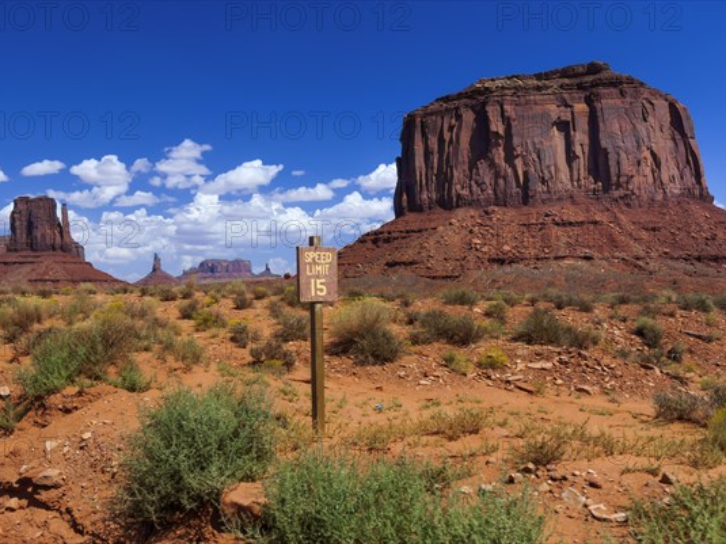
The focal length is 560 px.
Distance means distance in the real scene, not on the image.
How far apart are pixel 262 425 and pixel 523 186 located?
64.8m

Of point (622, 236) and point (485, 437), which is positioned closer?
point (485, 437)

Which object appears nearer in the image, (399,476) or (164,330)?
(399,476)

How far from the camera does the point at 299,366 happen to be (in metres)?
11.4

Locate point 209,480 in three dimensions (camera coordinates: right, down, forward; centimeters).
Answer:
(-131, 178, 478)

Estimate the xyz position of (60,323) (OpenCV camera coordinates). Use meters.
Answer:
(-7.44, 1.27, 13.76)

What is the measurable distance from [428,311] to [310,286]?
9.64 m

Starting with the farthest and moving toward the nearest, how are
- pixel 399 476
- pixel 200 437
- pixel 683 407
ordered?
pixel 683 407 > pixel 200 437 > pixel 399 476

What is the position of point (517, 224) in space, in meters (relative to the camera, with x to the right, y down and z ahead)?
(16.33, -5.02, 59.52)

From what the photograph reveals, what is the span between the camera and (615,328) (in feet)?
53.1

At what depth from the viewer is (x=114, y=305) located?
53.5 feet

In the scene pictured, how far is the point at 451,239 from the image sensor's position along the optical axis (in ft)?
194

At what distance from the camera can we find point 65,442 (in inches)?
264

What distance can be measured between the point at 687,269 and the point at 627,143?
77.7 ft

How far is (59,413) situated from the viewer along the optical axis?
7586 millimetres

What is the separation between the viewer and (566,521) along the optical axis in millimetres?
4091

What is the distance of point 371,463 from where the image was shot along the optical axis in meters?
4.66

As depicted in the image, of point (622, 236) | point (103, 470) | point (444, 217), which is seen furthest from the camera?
point (444, 217)

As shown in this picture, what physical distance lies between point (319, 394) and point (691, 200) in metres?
69.5

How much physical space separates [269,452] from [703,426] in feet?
20.2

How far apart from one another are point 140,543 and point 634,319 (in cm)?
1639

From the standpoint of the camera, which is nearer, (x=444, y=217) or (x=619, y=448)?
(x=619, y=448)

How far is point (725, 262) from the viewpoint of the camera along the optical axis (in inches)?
2037
